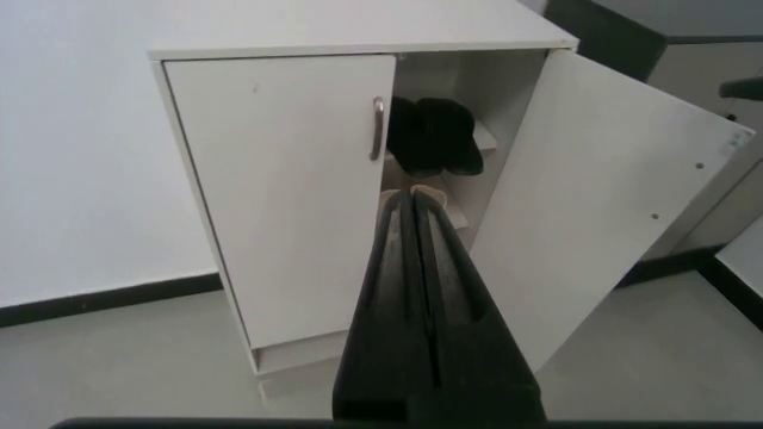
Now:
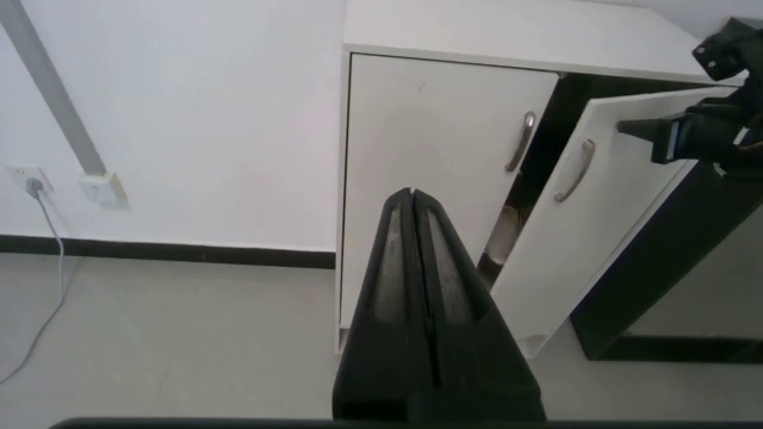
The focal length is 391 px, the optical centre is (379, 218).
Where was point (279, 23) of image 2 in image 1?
[104, 32]
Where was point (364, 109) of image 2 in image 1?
[198, 119]
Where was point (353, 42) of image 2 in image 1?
[161, 48]
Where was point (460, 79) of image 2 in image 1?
[295, 73]
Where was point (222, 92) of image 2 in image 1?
[55, 117]
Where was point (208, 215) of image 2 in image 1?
[80, 256]
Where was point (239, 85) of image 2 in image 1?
[74, 107]
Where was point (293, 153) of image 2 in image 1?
[162, 172]
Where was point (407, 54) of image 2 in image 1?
[227, 54]
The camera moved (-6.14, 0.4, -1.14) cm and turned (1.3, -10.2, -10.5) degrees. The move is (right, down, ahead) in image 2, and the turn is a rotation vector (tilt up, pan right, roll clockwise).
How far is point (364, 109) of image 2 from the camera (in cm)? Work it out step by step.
In image 1: (198, 119)
Lens distortion: small
With the camera's turn undone = (198, 119) rotated by (-1.3, 10.2, 10.5) degrees = (296, 111)
Disparity in x = 296 - 364 = -68 px
Pixels from centre = 296 - 379 = -83 px
Depth = (focal length * move right - pixels from centre * move ahead) / disparity = (391 * (-6.14) - (-83) * (-1.14)) / (-68) = (-2400.74 - 94.62) / (-68) = -2495.36 / (-68) = 36.7 cm
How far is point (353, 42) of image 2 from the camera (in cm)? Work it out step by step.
In image 1: (161, 48)
Lens distortion: small
With the camera's turn undone = (161, 48) rotated by (-1.3, 10.2, 10.5) degrees = (276, 42)
Disparity in x = 276 - 353 = -77 px
Pixels from centre = 276 - 379 = -103 px
Depth = (focal length * move right - pixels from centre * move ahead) / disparity = (391 * (-6.14) - (-103) * (-1.14)) / (-77) = (-2400.74 - 117.42) / (-77) = -2518.16 / (-77) = 32.7 cm
